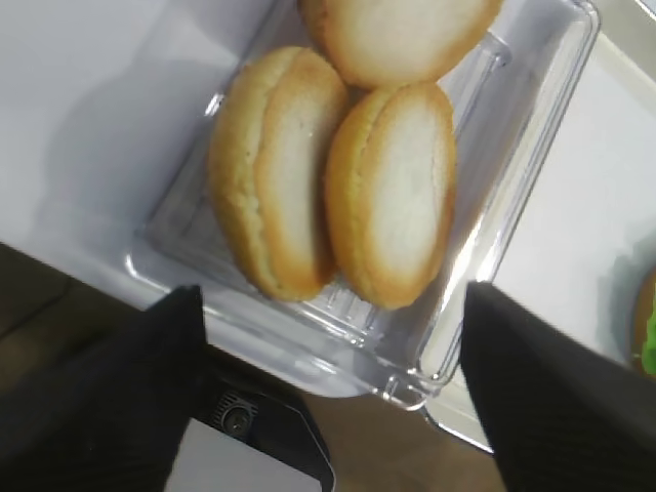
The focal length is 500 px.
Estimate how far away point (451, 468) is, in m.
1.217
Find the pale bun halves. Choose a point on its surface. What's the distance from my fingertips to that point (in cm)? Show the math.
Where the fingertips would meet: pixel (333, 338), depth ~ 12.1 cm
Pale bun halves: pixel (338, 185), depth ~ 17.8 cm
Ahead = object depth - fingertip depth = 17.8 - 12.1 = 5.7 cm
Right of the fingertips ~ 0.2 cm
Down from the fingertips ~ -4.1 cm
Straight-line distance = sqrt(ahead**2 + right**2 + down**2) = sqrt(5.7**2 + 0.2**2 + (-4.1)**2) = 7.0 cm
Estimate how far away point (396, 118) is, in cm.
18.8
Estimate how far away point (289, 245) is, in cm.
17.2
